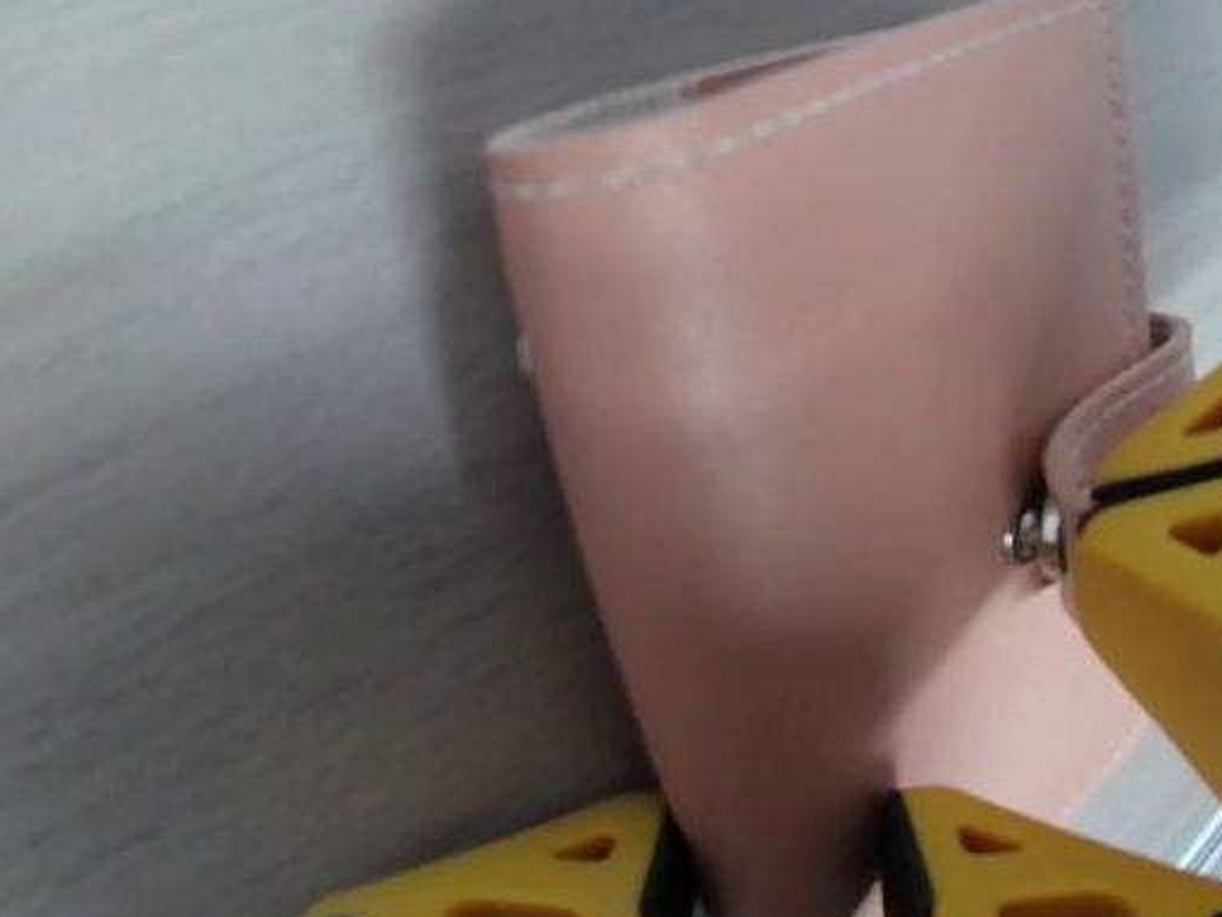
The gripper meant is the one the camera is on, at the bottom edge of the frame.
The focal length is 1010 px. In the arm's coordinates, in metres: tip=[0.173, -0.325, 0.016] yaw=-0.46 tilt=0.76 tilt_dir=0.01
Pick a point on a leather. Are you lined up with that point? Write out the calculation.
Leather: pixel (824, 282)
Spot straight below the gripper: (773, 852)
Offset right in the image: about -0.005 m (measured parallel to the ground, though from here the point appears right of the landing spot)
Offset up in the image: about 0.055 m
Image right, in the arm's axes = (cos(yaw), sin(yaw)) = (cos(-0.46), sin(-0.46)) = (0.896, -0.444)
Image up, in the arm's axes = (-sin(yaw), cos(yaw)) = (0.444, 0.896)
Move = offset right * image right + offset up * image up = -0.005 * (0.896, -0.444) + 0.055 * (0.444, 0.896) = (0.020, 0.052) m
Goal = tip + move = (0.173, -0.325) + (0.020, 0.052) = (0.193, -0.273) m
Length of the move = sqrt(0.020^2 + 0.052^2) = 0.056 m
Lined up (within 0.02 m)? 0.056 >= 0.02, so no
